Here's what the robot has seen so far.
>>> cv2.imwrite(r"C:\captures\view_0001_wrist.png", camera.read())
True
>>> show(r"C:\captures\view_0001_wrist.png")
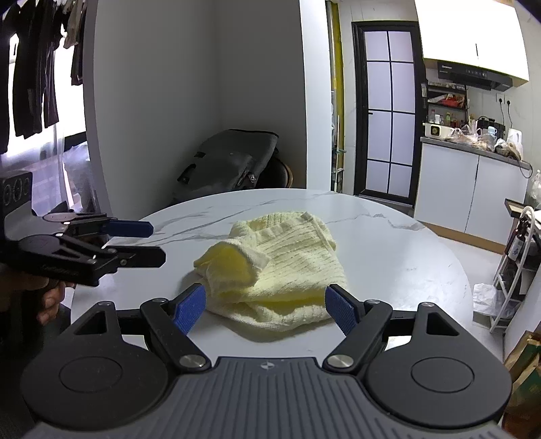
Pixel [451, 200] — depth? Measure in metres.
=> 1.600
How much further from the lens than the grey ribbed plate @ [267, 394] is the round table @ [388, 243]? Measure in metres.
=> 0.306
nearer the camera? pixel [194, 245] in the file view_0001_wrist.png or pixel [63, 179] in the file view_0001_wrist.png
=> pixel [194, 245] in the file view_0001_wrist.png
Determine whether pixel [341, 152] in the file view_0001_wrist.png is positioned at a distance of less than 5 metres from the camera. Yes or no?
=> Yes.
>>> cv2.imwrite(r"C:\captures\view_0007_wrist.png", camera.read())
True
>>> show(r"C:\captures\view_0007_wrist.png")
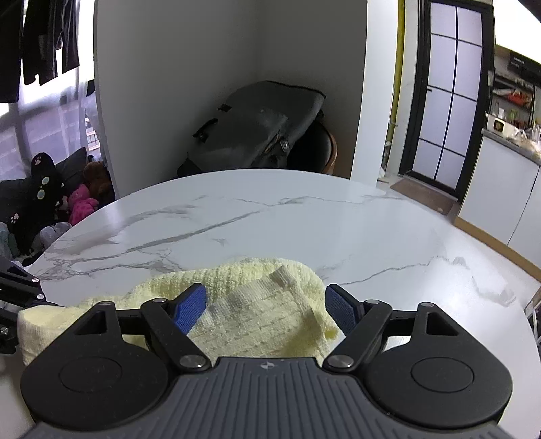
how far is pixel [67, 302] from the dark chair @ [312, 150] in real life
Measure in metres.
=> 0.682
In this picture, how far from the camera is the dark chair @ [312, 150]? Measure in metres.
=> 0.698
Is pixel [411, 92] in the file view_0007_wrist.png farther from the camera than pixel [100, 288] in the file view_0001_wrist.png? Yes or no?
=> Yes.
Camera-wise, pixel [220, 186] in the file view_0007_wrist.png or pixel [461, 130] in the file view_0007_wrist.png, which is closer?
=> pixel [220, 186] in the file view_0007_wrist.png
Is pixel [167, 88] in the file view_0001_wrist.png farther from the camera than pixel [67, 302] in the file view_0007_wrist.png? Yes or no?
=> Yes.
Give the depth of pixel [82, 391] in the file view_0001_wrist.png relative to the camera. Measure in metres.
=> 0.036
